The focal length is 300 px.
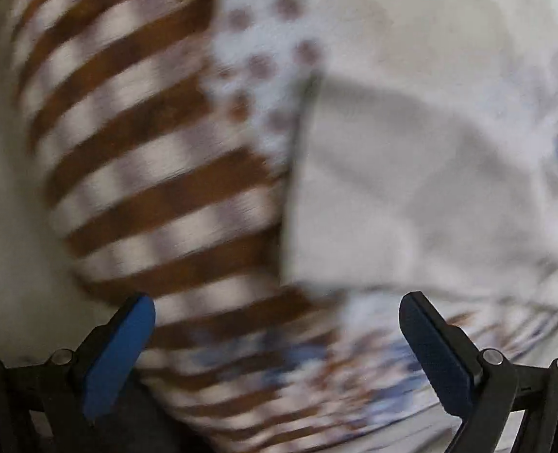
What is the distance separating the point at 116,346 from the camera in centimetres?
8.2

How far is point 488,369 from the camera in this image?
2.45 inches

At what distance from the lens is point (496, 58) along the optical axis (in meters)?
0.096

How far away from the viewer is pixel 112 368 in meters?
0.077

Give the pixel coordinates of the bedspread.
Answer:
[138,149]

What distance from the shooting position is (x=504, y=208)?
0.406 ft

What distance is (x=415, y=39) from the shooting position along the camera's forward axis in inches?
3.56

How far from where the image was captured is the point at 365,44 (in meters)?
0.092
